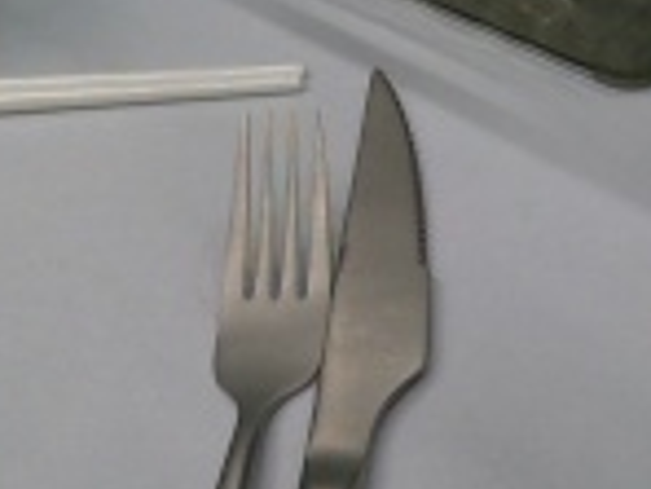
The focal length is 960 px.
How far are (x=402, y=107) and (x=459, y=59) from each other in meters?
0.024

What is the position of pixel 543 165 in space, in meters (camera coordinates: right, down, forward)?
(0.050, -0.018, 0.222)

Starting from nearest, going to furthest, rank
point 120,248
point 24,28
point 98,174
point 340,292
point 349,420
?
point 349,420 → point 340,292 → point 120,248 → point 98,174 → point 24,28

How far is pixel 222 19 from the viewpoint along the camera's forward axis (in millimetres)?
287

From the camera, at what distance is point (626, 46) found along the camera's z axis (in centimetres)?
23.1

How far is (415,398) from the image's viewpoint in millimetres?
181

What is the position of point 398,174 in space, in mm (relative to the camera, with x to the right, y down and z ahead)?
(17, -16, 225)

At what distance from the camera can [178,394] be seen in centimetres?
19.0

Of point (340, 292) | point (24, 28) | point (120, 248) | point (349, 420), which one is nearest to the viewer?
point (349, 420)

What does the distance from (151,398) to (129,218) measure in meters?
0.056

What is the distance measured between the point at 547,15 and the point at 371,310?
95 mm

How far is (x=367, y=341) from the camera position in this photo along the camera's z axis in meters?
0.192

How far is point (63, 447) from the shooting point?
7.30 inches

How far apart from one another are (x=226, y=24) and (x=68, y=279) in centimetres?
10.2

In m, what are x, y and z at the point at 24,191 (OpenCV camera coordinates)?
(-0.077, -0.013, 0.245)

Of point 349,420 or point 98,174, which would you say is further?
point 98,174

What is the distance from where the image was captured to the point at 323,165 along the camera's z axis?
22.8cm

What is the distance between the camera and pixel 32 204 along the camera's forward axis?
0.240 meters

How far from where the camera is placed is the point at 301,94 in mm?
256

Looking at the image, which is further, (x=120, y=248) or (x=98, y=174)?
(x=98, y=174)

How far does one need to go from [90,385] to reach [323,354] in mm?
49

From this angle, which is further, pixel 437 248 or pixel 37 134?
pixel 37 134
